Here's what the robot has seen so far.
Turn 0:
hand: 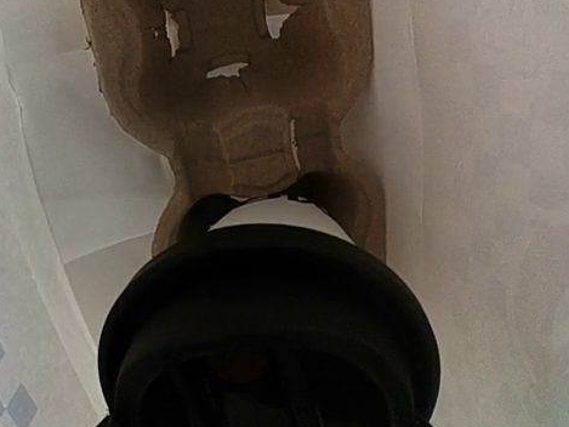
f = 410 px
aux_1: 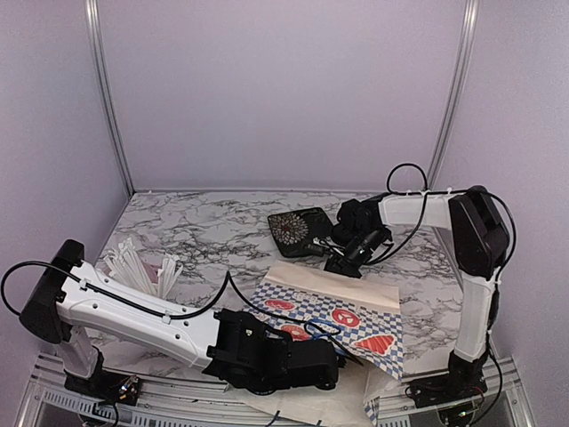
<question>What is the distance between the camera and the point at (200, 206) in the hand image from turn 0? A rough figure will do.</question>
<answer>17 centimeters</answer>
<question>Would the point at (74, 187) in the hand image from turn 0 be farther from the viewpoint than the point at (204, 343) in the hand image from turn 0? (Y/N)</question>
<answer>Y</answer>
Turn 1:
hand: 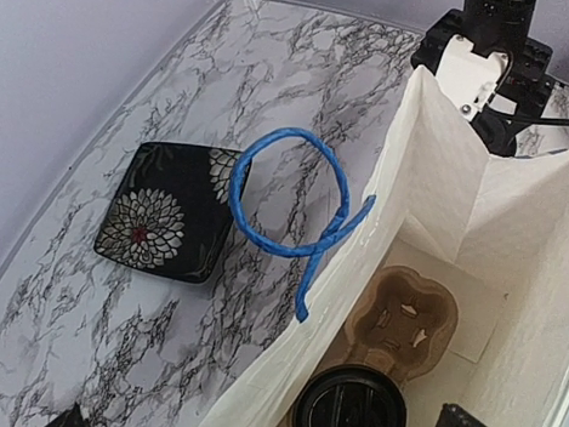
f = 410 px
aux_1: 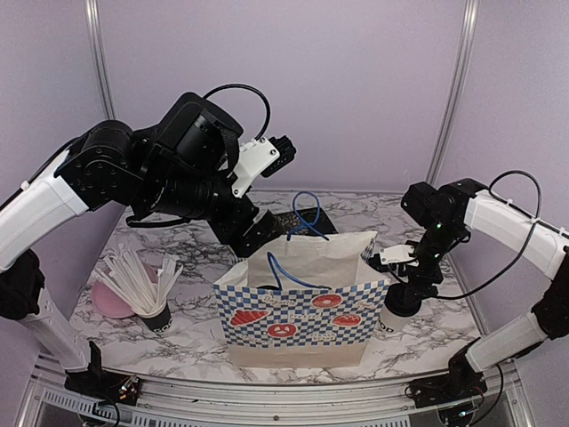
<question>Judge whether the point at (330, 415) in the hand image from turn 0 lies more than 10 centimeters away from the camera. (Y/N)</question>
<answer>N</answer>
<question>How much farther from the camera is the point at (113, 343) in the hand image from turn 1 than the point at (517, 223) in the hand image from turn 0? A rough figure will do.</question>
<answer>34 centimeters</answer>
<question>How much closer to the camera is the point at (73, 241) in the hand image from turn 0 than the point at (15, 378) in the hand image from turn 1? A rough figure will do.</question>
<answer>29 centimeters</answer>
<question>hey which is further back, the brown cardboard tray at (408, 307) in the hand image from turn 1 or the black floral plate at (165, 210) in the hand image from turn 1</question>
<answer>the black floral plate</answer>
